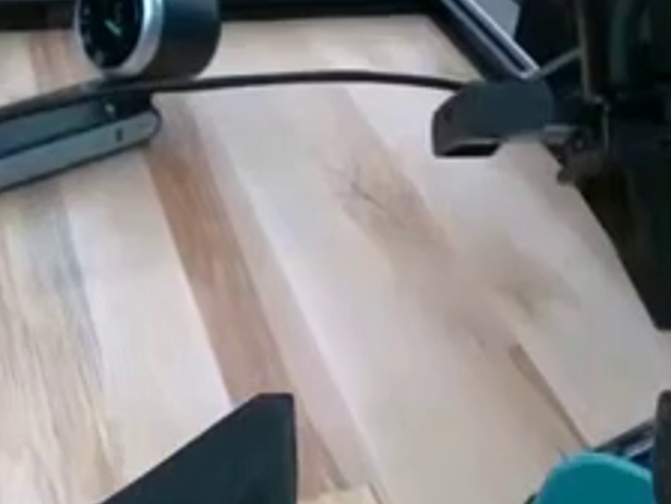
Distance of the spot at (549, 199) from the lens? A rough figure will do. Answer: Approx. 52 cm.
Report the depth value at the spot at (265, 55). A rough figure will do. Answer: Approx. 61 cm.
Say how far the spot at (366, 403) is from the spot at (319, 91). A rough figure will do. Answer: Approx. 25 cm.
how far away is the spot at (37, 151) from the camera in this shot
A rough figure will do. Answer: Approx. 47 cm.
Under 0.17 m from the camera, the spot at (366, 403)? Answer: No.
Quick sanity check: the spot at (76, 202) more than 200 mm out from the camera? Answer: Yes.
